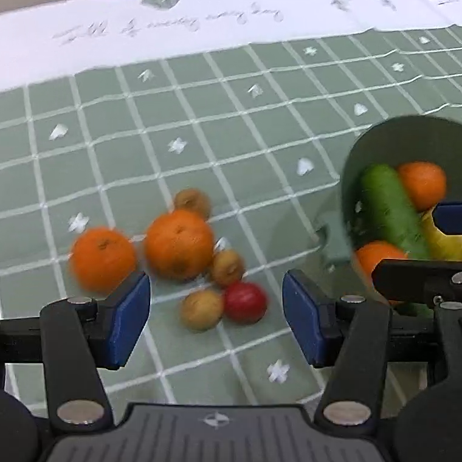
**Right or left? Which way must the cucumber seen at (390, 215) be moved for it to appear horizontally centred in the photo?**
left

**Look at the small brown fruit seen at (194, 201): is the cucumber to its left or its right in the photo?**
right

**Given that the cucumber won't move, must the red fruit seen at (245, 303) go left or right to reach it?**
right

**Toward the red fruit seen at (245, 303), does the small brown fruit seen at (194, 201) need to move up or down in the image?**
down

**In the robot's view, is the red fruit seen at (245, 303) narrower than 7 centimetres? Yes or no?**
Yes

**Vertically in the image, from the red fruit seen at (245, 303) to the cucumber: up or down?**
up

